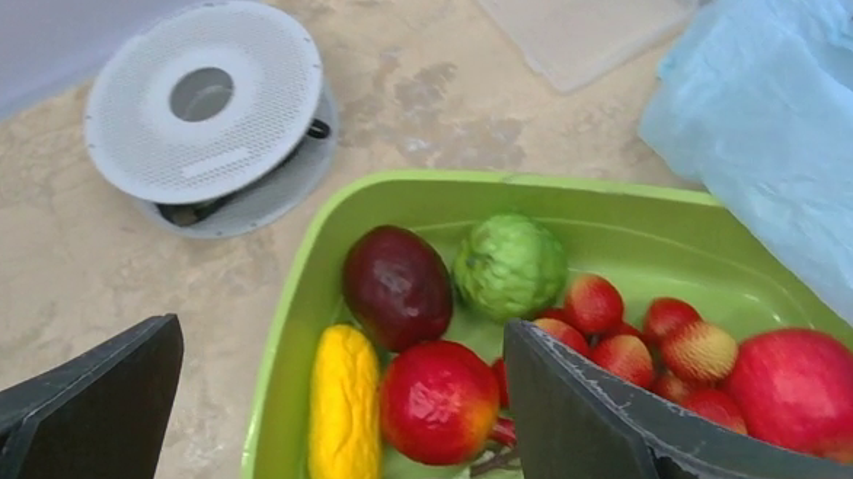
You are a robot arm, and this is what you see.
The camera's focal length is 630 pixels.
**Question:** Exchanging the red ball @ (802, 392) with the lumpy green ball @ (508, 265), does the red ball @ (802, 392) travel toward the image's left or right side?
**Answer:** left

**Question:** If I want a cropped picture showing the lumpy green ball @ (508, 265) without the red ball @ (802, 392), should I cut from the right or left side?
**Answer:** right

